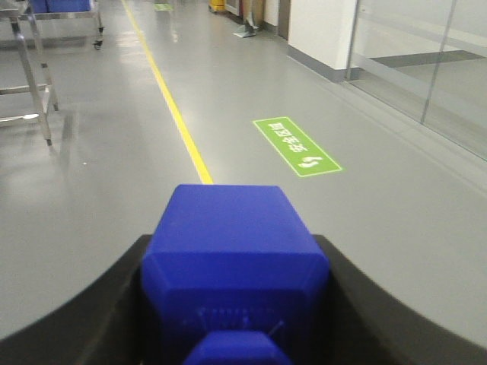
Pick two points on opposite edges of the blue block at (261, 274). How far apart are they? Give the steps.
Real span ≈ 4.7 cm
Endpoints: (142, 274), (327, 274)
Apparent span = 327 - 142 = 185 px
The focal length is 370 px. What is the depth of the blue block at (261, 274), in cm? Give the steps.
Distance from the camera = focal length × real span / apparent span = 370 × 4.7 / 185 = 9.4 cm
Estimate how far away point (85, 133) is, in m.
2.36
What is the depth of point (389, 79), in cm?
277.9
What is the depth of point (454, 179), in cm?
195.9
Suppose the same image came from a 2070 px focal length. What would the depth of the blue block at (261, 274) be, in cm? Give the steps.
Distance from the camera = focal length × real span / apparent span = 2070 × 4.7 / 185 = 52.6 cm
